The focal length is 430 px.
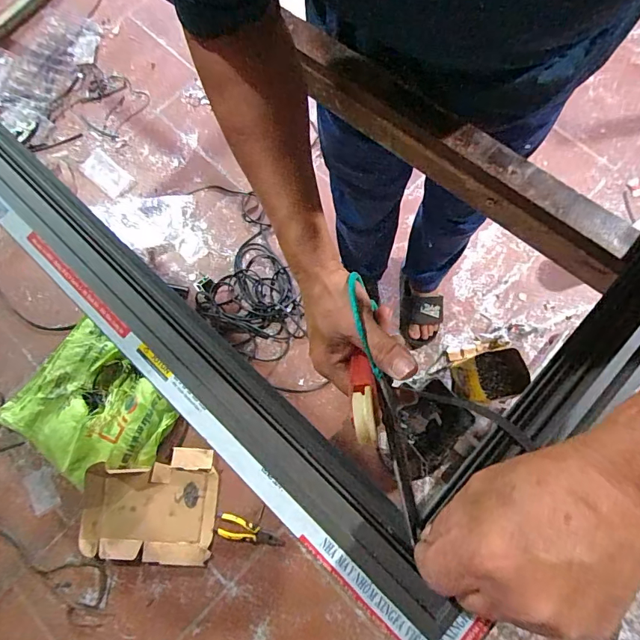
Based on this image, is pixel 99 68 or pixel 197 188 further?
pixel 99 68

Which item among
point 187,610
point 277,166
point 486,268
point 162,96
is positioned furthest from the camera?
point 162,96

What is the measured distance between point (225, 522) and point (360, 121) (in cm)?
101.1

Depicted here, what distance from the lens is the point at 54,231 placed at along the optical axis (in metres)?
0.346

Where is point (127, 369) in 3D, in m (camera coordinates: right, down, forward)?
(-0.525, 0.133, 1.142)

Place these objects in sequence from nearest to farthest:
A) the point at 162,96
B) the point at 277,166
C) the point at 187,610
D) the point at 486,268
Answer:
the point at 277,166
the point at 187,610
the point at 486,268
the point at 162,96

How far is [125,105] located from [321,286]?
1457mm

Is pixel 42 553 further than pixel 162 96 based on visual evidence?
No

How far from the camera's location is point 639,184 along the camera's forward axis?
1301 millimetres

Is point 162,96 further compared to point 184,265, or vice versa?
point 162,96

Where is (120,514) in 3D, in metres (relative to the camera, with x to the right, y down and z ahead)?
(-0.513, 0.496, 1.086)

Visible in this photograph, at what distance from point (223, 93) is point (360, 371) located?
262 millimetres

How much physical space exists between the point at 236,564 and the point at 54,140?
1.441m

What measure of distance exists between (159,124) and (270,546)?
1.338 meters

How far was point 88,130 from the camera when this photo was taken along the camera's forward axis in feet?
4.686

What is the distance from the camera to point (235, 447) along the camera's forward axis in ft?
0.955

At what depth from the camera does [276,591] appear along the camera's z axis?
3.516ft

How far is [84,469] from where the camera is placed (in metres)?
1.061

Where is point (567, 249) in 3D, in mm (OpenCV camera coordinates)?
(227, -66, 402)

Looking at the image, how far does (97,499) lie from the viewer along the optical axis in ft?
3.530

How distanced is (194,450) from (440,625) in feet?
3.207

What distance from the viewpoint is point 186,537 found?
110.2cm

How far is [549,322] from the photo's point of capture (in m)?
1.215
